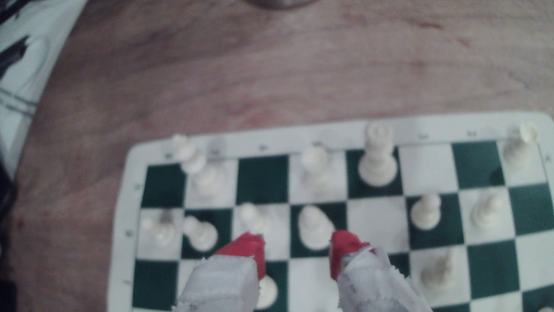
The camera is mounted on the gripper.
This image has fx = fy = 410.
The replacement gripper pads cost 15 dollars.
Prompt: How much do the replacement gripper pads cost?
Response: The replacement gripper pads cost 15 dollars.

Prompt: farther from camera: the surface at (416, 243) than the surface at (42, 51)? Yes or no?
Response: no

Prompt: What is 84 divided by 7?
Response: 12

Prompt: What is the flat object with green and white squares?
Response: A chessboard

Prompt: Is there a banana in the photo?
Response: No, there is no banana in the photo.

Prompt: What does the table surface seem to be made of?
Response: Wood

